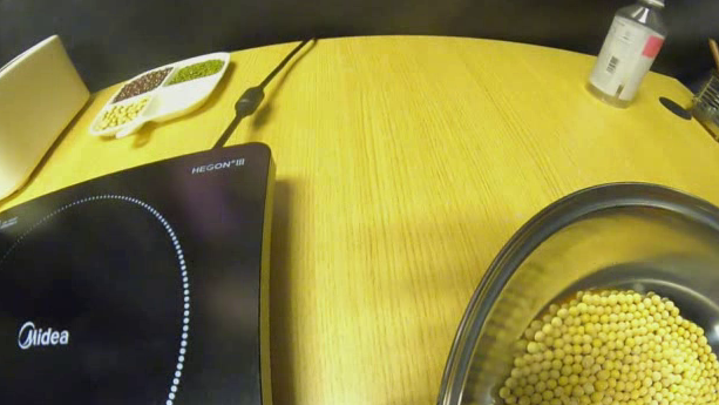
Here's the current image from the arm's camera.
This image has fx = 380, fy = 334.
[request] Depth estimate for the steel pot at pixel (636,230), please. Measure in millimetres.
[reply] The steel pot at pixel (636,230) sits about 148 mm away.
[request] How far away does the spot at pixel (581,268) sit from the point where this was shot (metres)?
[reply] I'd estimate 0.160 m.
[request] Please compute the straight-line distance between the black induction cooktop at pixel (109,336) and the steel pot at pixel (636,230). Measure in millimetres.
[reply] approx 262 mm
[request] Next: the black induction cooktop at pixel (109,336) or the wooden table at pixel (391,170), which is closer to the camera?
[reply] The black induction cooktop is closer to the camera.
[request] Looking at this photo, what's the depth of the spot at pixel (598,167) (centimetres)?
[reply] 27.4 cm or so.
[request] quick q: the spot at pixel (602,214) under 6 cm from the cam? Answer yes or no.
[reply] no
